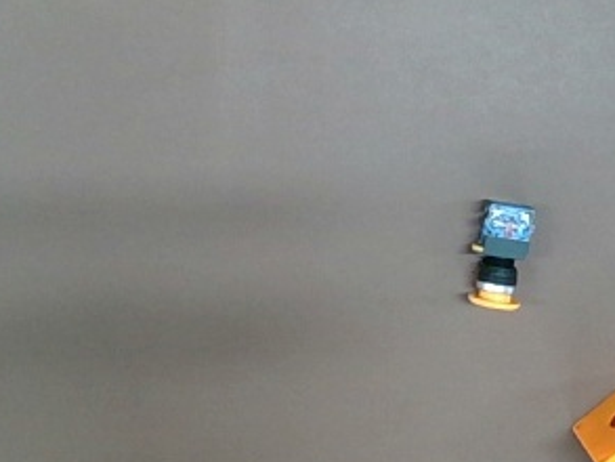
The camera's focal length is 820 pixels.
1. Is the gap between the camera and the button at (502, 250) smaller than 0.24 m? Return JSON.
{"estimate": false}
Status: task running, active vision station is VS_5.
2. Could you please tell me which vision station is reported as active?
VS_5
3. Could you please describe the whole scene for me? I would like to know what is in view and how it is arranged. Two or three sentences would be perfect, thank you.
A small push-button-like part with a blue and dark block, a black collar and an orange-yellow cap lies on a plain grey surface, toward the right of the view. Part of an orange object shows in the bottom right corner. The rest of the surface looks empty.
4. Measure how far the button at (502, 250) and point (332, 400) are from each other. [m] Return JSON.
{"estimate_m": 0.176}
5. Give the depth of point (576, 85) relative to the camera. [m] Return JSON.
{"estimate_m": 0.580}
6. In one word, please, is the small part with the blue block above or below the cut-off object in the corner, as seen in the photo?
Above
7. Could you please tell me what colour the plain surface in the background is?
It looks grey.
